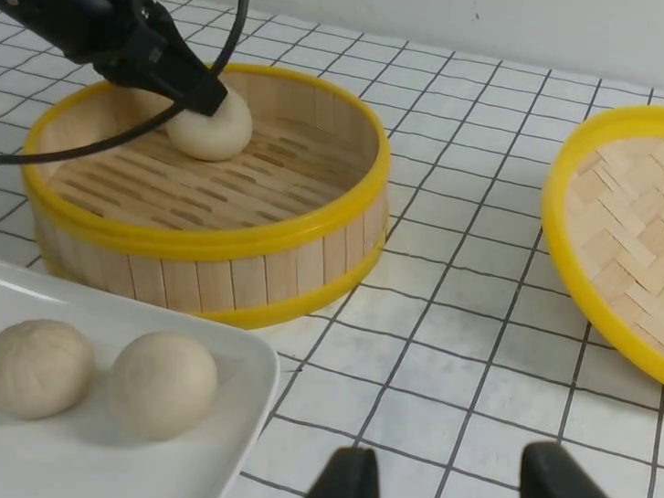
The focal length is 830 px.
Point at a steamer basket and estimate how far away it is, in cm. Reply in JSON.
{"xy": [240, 238], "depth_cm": 44.1}
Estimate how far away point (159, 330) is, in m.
0.45
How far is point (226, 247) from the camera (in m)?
0.44
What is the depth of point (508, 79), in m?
0.76
